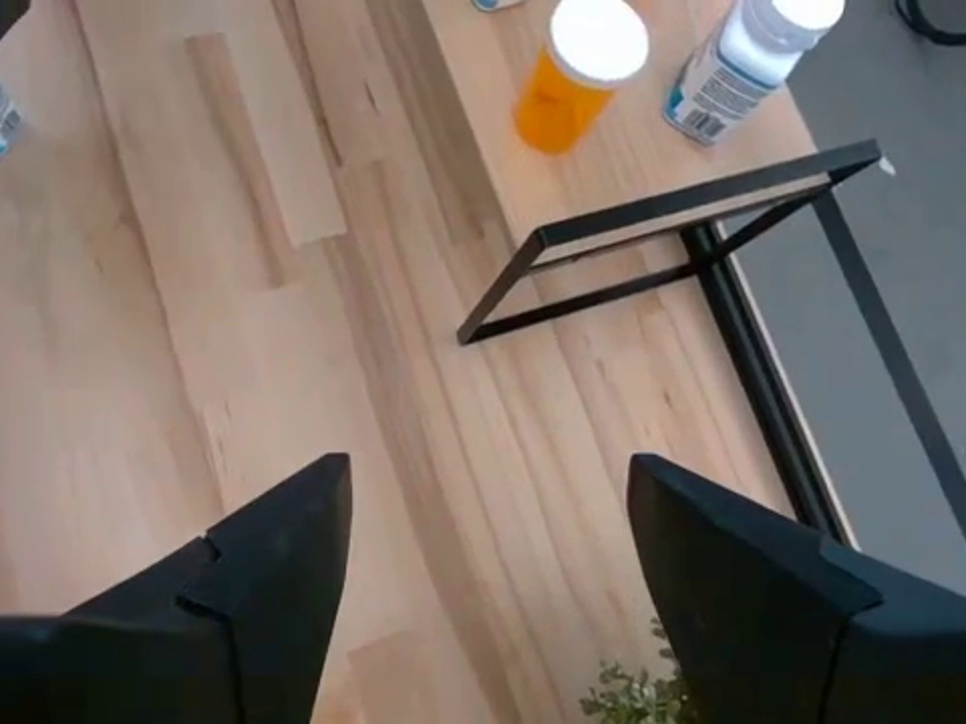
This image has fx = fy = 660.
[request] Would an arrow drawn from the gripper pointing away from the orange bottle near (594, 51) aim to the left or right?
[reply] left
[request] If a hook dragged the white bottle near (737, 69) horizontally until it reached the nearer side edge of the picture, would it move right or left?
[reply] right
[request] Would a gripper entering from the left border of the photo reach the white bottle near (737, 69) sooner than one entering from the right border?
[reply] no
